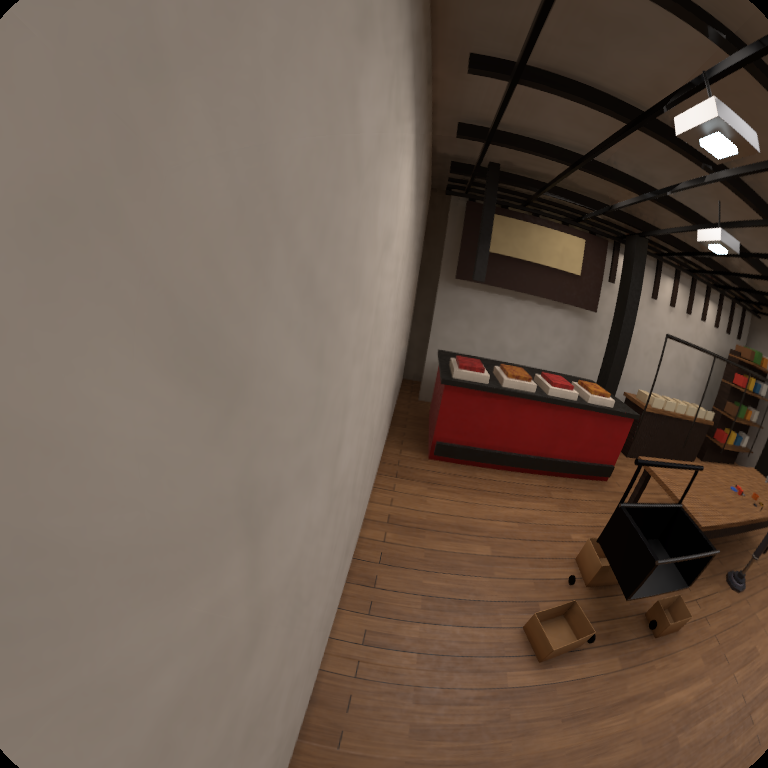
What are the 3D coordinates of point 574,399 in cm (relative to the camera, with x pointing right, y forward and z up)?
(241.9, 356.1, -19.7)

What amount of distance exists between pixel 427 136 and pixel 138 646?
375.5cm

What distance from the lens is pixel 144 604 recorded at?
196 mm

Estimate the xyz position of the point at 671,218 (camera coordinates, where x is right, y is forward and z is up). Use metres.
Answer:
(4.544, 3.089, 2.616)

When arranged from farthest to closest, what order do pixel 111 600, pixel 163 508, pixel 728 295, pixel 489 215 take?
pixel 728 295 > pixel 489 215 > pixel 163 508 > pixel 111 600

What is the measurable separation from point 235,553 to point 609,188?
544.9 cm

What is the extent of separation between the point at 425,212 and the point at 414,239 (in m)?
2.155

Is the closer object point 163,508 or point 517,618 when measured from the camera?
point 163,508

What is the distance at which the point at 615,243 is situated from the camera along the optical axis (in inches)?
174.02

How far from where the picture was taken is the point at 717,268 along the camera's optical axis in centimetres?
341.2

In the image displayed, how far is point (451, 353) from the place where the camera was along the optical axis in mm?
4971

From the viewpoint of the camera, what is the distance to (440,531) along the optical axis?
2793mm

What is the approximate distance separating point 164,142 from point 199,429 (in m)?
0.277

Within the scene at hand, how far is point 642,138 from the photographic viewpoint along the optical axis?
171.9 cm

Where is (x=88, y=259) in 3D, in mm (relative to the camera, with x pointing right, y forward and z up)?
(-189, 130, 80)

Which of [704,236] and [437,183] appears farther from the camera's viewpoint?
[437,183]

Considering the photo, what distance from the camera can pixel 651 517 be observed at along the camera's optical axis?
5.963ft

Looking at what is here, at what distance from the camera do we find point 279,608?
0.621 metres

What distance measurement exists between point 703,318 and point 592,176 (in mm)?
4608

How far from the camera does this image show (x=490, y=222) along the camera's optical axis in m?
3.637

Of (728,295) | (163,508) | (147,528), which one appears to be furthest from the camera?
(728,295)

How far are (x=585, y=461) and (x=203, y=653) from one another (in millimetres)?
4670
